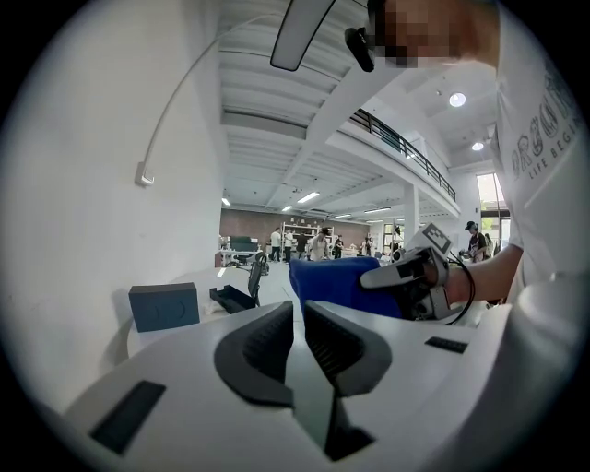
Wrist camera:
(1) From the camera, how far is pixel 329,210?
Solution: About 17 ft
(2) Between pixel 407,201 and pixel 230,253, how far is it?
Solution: About 15 ft
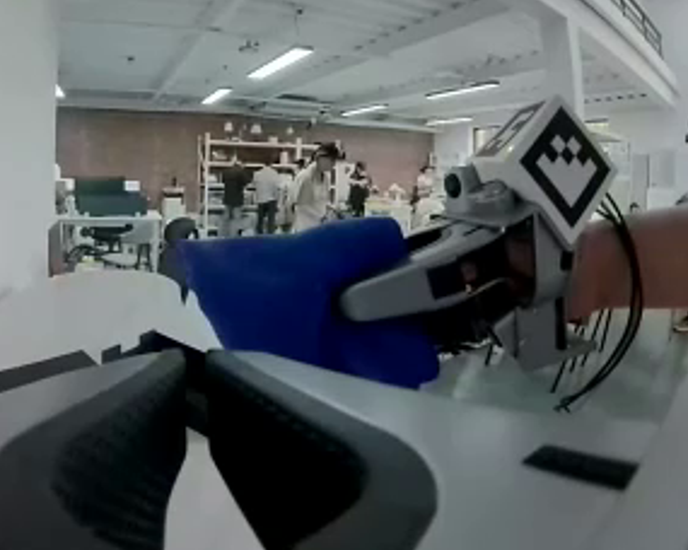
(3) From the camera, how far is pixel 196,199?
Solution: About 15 ft
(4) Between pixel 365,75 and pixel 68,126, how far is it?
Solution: About 13 ft
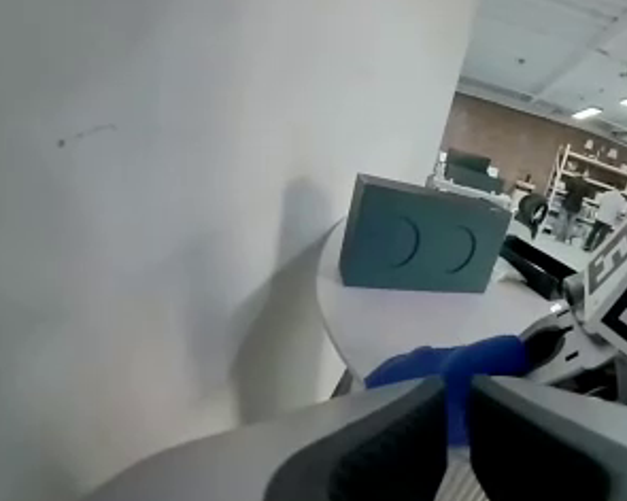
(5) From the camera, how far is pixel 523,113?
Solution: About 14 ft
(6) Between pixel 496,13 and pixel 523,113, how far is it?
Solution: About 8 ft
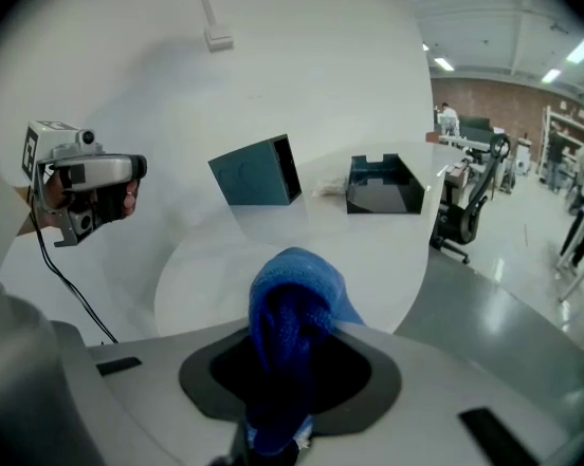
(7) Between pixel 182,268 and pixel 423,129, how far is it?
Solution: About 6 ft
